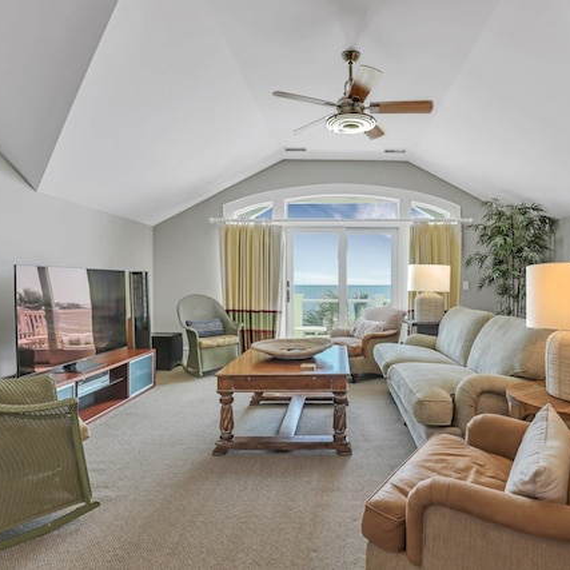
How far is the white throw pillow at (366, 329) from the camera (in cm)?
517.6
